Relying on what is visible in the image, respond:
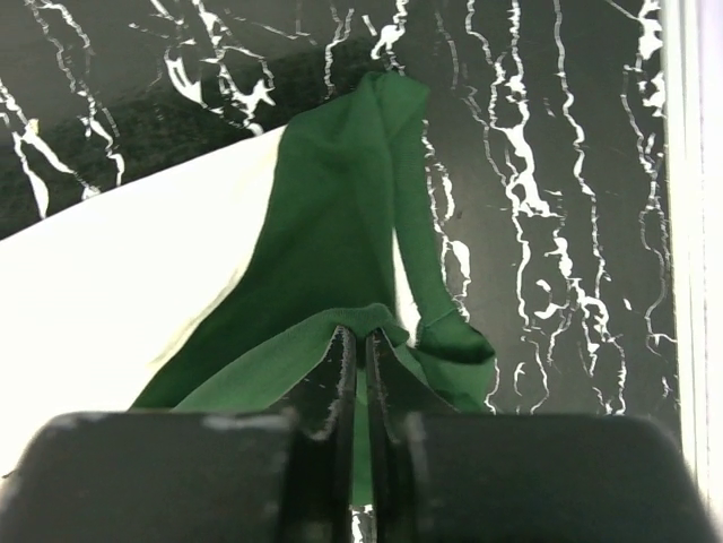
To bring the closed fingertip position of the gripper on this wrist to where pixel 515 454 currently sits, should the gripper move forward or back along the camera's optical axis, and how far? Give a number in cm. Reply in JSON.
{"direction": "back", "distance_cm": 11.7}

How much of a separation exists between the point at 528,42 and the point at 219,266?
22.8cm

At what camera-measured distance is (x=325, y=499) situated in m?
0.06

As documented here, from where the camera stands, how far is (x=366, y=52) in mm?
248

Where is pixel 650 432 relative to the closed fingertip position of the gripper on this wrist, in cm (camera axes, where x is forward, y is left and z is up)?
(-11.5, -2.4, 0.7)

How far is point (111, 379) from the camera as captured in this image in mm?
286

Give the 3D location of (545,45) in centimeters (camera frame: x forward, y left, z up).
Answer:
(26.0, -10.6, 13.6)

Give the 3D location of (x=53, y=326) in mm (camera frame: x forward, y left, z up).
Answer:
(270, 193, -31)

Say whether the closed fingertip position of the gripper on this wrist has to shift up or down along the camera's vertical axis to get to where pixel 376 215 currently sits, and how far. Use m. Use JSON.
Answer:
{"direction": "up", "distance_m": 0.056}

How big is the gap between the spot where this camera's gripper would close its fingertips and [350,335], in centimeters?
1.7

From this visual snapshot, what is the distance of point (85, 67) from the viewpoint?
233mm

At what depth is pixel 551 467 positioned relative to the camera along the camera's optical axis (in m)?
0.03

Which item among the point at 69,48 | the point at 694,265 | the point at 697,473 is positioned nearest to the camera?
the point at 69,48

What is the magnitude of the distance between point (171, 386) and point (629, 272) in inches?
12.83

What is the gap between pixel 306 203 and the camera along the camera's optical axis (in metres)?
0.26

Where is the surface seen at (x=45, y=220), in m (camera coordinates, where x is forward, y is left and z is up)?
(0.252, 0.185, 0.032)

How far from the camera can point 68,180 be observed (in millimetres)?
248

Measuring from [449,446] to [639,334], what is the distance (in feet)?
1.18

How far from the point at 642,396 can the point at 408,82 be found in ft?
0.98

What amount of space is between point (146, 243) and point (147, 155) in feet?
0.17

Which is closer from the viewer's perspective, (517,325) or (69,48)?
(69,48)

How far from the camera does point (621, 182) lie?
0.956 feet

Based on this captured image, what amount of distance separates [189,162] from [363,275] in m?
0.12

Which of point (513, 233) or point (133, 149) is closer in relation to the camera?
point (133, 149)

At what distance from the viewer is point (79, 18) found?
0.23 metres

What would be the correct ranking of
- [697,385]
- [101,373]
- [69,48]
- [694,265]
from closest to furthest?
[69,48], [101,373], [694,265], [697,385]

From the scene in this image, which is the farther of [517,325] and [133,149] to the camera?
[517,325]
